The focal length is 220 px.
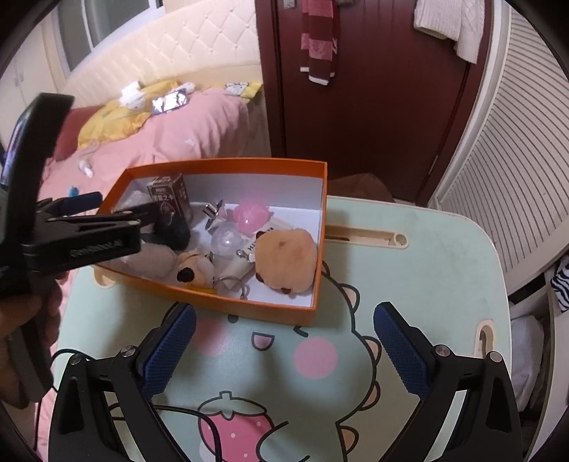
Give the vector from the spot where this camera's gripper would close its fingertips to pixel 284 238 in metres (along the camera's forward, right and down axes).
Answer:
(0.049, -0.001, -0.040)

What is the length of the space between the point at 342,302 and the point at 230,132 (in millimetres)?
604

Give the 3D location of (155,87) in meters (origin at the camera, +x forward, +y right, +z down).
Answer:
(0.643, -0.550, -0.664)

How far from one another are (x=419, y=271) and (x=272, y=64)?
2.658ft

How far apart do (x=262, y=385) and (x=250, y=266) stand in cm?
10.6

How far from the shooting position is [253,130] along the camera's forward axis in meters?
0.767

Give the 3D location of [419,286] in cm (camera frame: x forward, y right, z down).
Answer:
(18.3, 13.2, 4.3)

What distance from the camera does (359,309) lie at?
0.179 metres

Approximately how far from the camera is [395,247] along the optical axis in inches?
8.14

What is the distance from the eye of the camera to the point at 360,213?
23.1 centimetres

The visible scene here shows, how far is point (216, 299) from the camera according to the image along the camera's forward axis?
5.84 inches

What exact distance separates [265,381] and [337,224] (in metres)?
0.167

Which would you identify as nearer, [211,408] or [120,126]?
[211,408]

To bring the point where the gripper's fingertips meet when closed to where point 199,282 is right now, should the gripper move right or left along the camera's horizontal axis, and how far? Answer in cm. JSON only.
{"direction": "left", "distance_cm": 7.6}

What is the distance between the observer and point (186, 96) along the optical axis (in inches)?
25.65

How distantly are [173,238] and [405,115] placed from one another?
2.769ft

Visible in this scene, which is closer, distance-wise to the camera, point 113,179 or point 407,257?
point 407,257

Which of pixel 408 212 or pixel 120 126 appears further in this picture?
pixel 120 126

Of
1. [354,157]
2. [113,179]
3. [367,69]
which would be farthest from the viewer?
[354,157]

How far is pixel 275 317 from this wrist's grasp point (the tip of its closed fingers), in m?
0.038

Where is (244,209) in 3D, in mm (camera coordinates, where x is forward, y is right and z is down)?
(225, -42, -34)

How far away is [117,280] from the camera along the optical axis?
0.649ft

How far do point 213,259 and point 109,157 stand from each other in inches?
28.26

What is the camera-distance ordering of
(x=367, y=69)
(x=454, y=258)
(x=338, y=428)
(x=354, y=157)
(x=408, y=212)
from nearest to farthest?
(x=338, y=428)
(x=454, y=258)
(x=408, y=212)
(x=367, y=69)
(x=354, y=157)

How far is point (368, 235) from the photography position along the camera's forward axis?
0.217 m

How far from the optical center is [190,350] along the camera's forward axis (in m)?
0.169

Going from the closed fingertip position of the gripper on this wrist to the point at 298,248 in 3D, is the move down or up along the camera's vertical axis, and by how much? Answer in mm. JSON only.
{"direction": "up", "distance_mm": 31}
